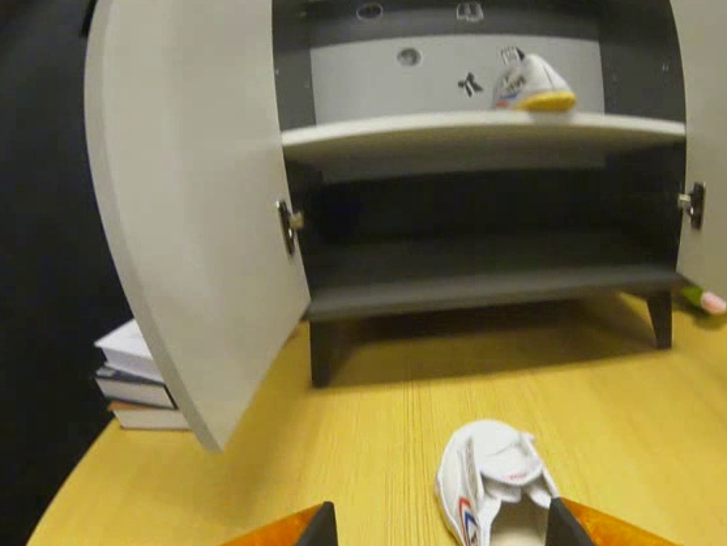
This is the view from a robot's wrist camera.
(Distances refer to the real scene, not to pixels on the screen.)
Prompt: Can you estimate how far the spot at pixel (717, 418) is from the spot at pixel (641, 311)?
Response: around 0.280 m

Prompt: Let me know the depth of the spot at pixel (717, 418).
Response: around 0.290 m

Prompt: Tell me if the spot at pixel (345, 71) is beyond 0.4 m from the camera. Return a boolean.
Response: true

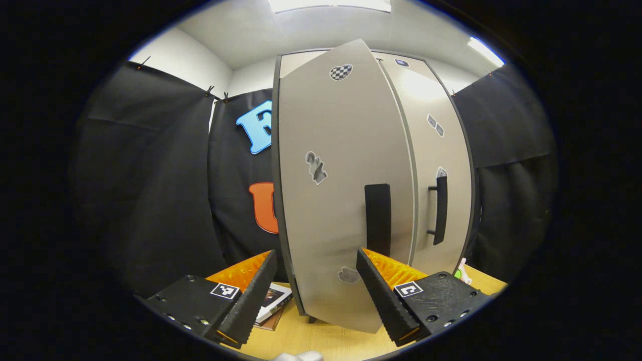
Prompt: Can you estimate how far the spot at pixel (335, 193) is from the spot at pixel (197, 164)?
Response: around 0.779 m

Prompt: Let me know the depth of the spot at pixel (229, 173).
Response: around 0.777 m

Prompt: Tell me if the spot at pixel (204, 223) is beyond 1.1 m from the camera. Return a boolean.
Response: false

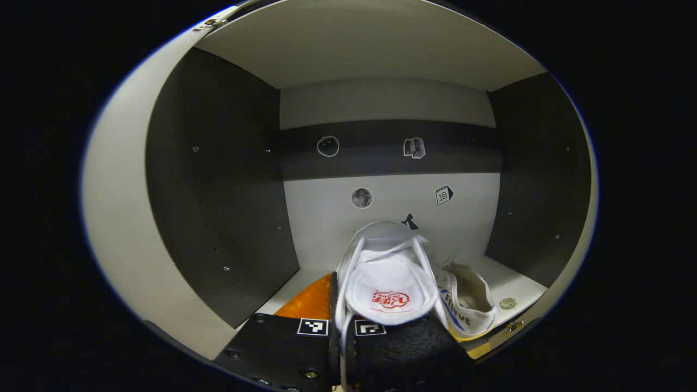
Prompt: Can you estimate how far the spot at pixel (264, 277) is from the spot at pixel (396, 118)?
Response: around 0.383 m

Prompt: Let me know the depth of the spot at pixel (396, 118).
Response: around 0.272 m

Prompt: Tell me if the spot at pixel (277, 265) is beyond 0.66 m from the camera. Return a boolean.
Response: false

